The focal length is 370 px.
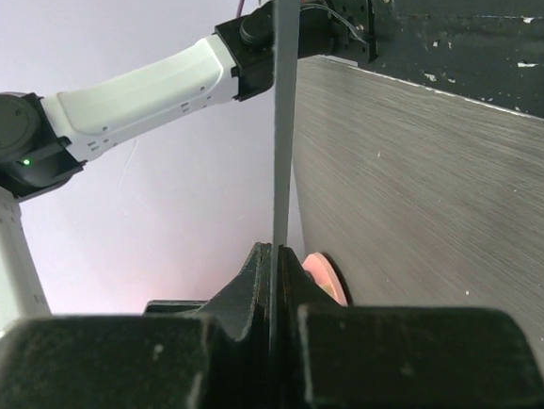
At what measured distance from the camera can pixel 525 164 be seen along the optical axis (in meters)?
0.247

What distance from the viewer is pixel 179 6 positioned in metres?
0.670

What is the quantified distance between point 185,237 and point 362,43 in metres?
0.612

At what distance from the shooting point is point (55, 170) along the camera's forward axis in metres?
0.386

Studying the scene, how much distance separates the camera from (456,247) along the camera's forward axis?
33.9 cm

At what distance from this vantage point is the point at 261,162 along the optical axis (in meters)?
0.839

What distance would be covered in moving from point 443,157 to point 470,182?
0.034 m

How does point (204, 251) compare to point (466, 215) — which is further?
point (204, 251)

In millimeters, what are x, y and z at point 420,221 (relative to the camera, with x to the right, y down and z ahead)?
(156, 18, 384)

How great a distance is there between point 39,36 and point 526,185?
72.2 centimetres

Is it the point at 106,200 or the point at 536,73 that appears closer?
the point at 536,73

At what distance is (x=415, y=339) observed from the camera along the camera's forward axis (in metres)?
0.032

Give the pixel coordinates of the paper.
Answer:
(282, 122)

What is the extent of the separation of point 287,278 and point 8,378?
79 mm

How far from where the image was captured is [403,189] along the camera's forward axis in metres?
0.397

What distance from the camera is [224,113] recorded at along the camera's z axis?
2.520 ft

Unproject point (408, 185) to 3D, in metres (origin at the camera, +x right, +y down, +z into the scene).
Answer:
(0.144, -0.020, 0.386)
